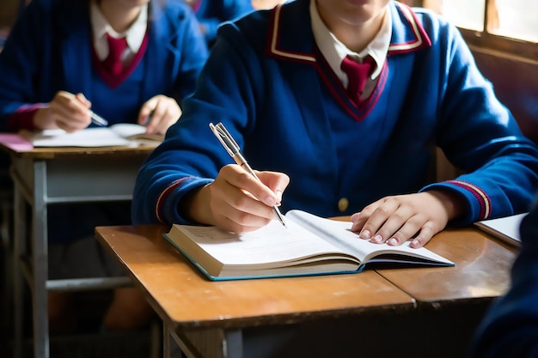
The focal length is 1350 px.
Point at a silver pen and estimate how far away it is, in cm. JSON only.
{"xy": [238, 156], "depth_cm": 160.9}
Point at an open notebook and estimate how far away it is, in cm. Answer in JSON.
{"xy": [290, 249], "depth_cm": 151.5}
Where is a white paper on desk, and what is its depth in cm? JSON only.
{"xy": [87, 136], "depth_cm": 234.7}
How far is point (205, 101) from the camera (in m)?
1.854
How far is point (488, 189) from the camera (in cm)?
172.2
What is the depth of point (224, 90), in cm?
186.7
